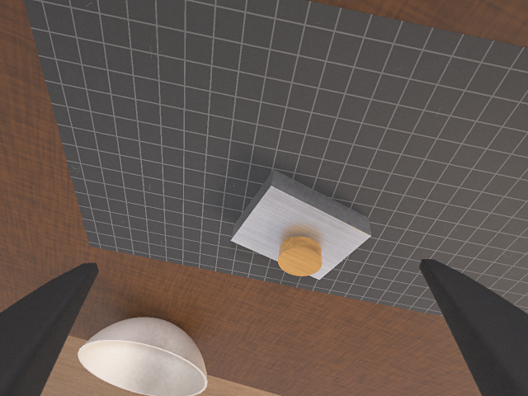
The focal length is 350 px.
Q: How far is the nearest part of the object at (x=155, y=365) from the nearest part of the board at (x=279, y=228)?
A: about 16 cm
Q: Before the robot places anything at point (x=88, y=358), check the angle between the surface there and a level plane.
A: about 70°
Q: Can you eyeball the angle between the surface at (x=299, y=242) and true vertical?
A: about 0°
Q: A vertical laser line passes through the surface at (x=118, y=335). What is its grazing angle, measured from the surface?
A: about 19°
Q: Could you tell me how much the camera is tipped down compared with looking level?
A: about 48°
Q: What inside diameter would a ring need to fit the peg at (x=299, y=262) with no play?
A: about 3 cm
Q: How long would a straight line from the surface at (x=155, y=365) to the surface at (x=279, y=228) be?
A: about 33 cm
